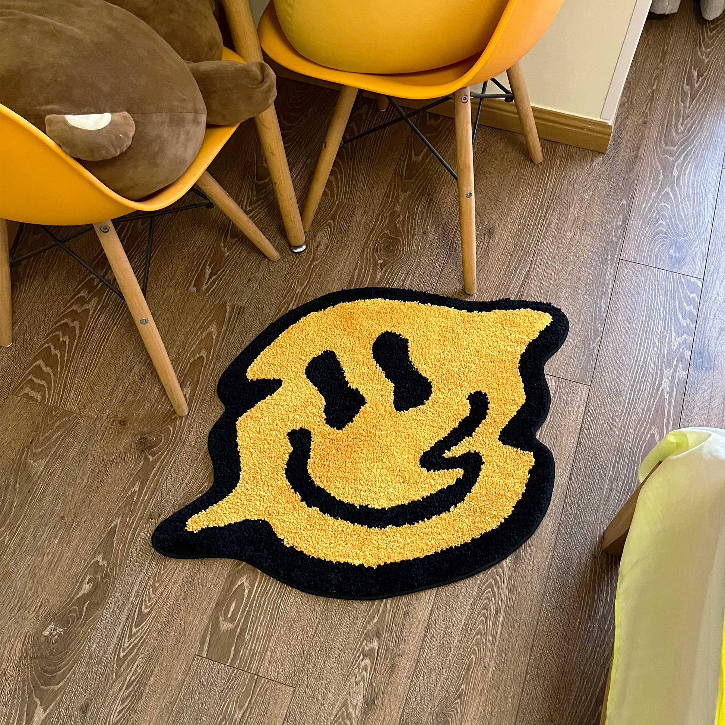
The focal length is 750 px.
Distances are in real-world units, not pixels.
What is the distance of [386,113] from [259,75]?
72cm

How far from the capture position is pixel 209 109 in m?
1.27

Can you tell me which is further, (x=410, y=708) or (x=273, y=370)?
(x=273, y=370)

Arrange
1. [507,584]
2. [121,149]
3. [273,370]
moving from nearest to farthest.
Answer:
1. [121,149]
2. [507,584]
3. [273,370]

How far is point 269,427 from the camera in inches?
57.3

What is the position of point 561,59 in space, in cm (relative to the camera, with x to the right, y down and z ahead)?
(45, -68, 169)

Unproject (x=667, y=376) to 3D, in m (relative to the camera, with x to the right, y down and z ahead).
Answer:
(0.62, 0.03, 1.52)

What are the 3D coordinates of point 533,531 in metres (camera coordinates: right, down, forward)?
(0.30, 0.30, 1.33)

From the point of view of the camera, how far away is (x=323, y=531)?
4.40ft

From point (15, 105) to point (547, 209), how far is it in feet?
3.79

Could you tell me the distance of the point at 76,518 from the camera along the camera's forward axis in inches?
53.7

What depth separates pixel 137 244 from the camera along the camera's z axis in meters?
1.71

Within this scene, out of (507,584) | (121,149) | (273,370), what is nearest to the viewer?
(121,149)

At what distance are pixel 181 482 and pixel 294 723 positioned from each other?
47cm

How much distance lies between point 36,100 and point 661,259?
50.9 inches

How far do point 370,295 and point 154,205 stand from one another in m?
0.56

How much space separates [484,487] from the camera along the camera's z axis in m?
1.38

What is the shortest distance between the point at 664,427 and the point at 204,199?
114 cm

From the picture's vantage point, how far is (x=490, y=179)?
5.91 ft

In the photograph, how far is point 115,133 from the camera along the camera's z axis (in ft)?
3.45

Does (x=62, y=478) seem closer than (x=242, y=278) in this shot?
Yes

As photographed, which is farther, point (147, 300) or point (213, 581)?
point (147, 300)

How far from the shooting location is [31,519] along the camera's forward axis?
4.47 ft
